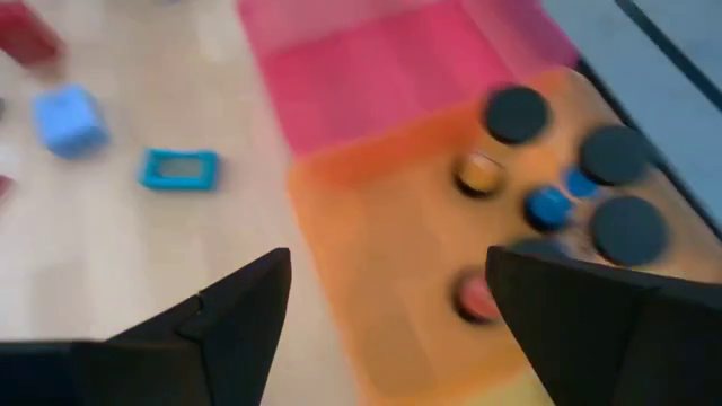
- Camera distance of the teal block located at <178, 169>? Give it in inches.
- roughly 13.0 inches
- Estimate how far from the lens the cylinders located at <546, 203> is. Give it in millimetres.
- roughly 297 millimetres
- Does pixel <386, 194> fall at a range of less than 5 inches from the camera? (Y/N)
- N
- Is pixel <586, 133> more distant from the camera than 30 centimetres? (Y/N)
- N
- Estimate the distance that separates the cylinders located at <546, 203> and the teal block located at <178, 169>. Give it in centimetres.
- roughly 31.9 centimetres
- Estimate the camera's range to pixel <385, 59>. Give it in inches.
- roughly 15.2 inches
